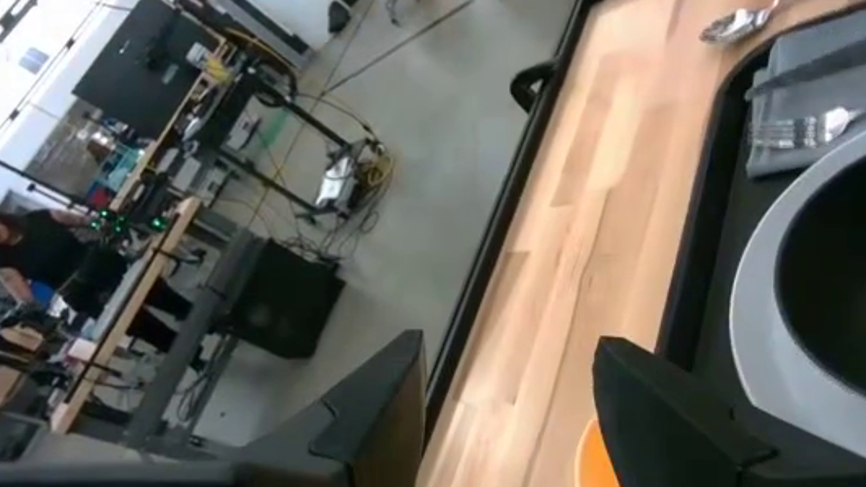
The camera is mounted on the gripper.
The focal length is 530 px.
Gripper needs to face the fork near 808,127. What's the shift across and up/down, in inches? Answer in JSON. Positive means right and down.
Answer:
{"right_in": 9.8, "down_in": -0.7}
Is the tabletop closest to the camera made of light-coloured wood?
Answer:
Yes, the nearest tabletop has a light wooden surface.
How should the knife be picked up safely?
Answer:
By its handle, avoiding the blade.
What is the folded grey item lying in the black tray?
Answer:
It is a folded cloth napkin.
